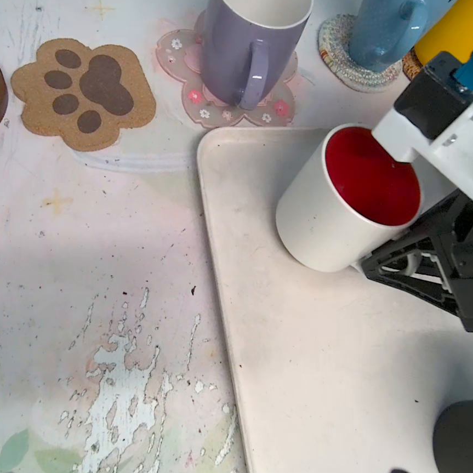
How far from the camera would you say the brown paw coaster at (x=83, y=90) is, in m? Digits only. 0.337
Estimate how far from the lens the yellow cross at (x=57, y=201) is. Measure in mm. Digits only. 304
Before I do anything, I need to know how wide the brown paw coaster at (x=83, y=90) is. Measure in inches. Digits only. 4.7
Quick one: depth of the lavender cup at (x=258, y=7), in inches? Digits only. 13.9
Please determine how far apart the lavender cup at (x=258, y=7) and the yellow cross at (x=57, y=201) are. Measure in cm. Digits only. 25.7
